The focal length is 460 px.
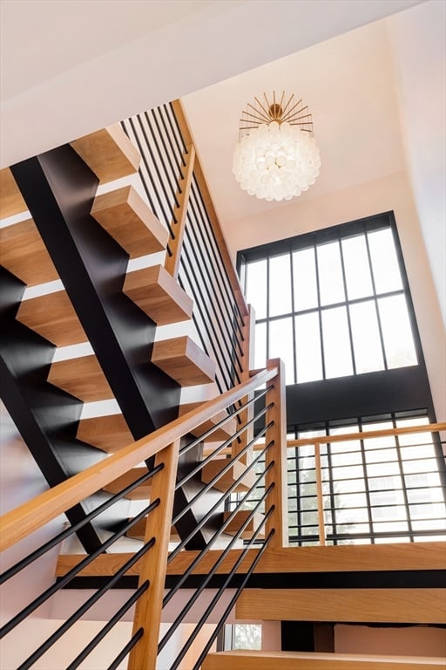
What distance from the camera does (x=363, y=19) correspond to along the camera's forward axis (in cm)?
96

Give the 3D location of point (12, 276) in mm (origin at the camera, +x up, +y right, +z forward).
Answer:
(260, -930, 2025)

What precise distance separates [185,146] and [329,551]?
2.23m

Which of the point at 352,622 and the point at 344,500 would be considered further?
the point at 344,500

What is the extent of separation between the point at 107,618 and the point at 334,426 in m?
3.36

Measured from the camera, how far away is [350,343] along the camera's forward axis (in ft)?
17.9

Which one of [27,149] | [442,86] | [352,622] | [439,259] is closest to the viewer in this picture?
[27,149]

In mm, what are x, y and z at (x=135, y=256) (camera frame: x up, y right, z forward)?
(349, -387, 2027)

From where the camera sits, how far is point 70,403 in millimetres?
2256

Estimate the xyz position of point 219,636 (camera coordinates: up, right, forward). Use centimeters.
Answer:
(-271, -3, 413)

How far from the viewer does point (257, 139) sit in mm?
4504

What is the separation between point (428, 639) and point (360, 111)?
5.75 metres

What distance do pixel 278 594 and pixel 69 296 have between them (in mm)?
1341

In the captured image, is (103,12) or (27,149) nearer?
(103,12)

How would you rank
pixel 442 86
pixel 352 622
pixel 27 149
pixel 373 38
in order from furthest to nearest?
1. pixel 373 38
2. pixel 442 86
3. pixel 352 622
4. pixel 27 149

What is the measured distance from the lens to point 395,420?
4695 millimetres

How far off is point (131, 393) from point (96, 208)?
2.51 feet

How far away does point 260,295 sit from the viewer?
21.2 feet

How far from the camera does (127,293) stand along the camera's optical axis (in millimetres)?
1940

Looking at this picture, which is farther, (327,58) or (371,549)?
(327,58)

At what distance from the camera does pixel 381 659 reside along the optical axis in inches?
50.8

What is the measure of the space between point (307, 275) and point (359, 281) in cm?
72

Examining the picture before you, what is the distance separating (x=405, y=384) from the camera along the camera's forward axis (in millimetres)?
4785
